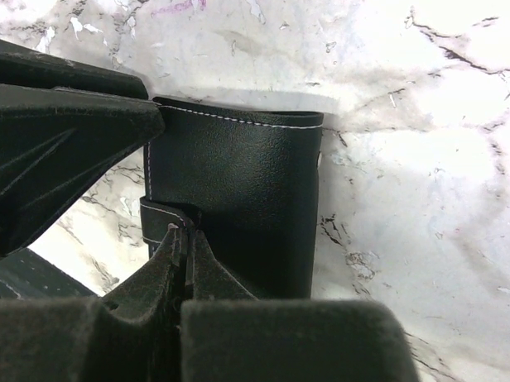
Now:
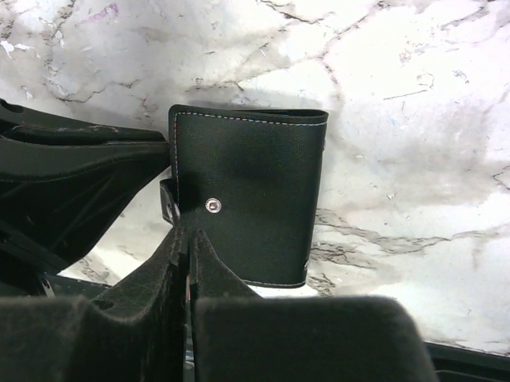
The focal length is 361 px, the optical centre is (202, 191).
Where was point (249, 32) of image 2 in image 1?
[380, 67]
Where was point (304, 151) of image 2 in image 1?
moved
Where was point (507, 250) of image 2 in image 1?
out of view
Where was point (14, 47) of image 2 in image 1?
[83, 27]
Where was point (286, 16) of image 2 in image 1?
[449, 55]
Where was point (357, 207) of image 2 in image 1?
[473, 357]
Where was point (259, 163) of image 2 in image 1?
moved
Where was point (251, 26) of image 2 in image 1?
[385, 59]
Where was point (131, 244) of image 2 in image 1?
hidden
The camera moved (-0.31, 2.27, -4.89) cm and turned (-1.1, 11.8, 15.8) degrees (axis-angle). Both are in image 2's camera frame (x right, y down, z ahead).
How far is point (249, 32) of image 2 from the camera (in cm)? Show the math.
Match in image 1: (380, 67)
Lens distortion: small
With the camera's turn undone = (380, 67) rotated by (1.1, -11.8, -15.8) degrees = (259, 36)
Shift in x = 259 − 249 = 10 px
Pixels from centre = 259 − 202 = 57 px
Depth = (focal length × move right − pixels from centre × move ahead) / shift = (361 × (-0.31) − 57 × (-4.89)) / 10 = (-111.91 − (-278.73)) / 10 = 166.82 / 10 = 16.7 cm
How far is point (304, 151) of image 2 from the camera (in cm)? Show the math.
Match in image 1: it moved, so can't triangulate
Depth ≈ 16.9 cm
